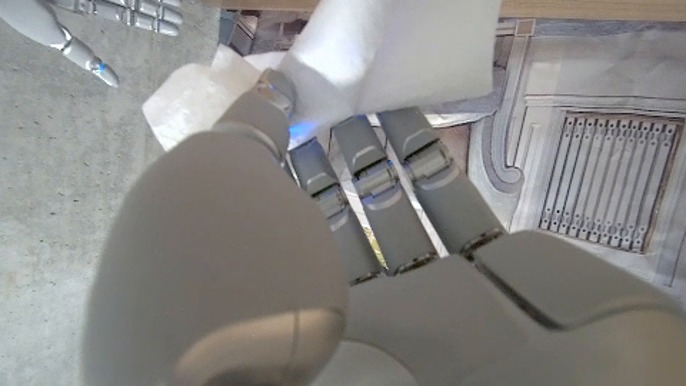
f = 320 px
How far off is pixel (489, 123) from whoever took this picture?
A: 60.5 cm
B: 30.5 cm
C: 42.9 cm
A
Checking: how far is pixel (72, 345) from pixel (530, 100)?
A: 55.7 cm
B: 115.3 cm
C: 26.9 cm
B
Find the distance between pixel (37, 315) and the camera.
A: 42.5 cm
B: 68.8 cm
B
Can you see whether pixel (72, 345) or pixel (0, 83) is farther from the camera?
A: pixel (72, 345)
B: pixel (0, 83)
A
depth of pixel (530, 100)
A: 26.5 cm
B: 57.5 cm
B
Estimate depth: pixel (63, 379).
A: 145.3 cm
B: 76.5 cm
B
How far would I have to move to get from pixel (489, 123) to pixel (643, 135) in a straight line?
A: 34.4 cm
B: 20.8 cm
B
